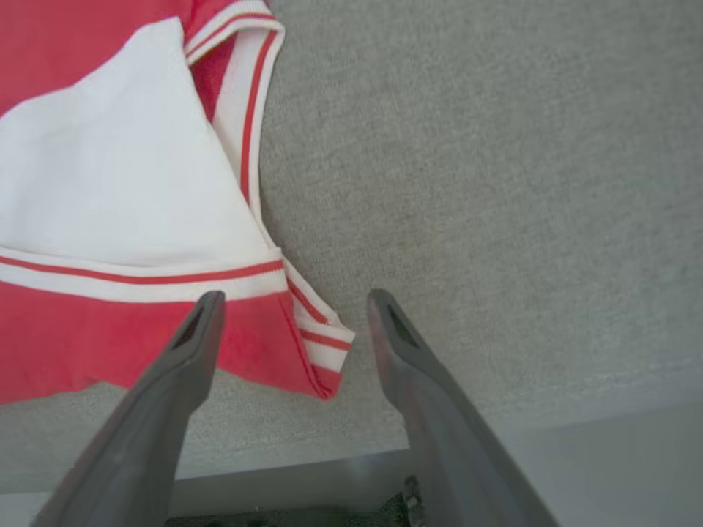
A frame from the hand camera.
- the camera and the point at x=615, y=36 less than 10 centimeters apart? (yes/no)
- No.
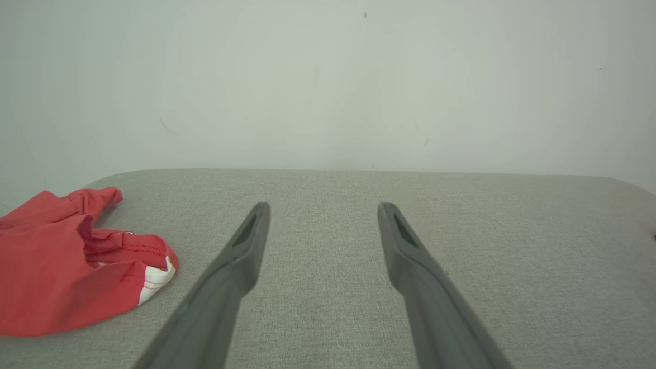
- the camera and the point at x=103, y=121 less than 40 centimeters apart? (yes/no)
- No.
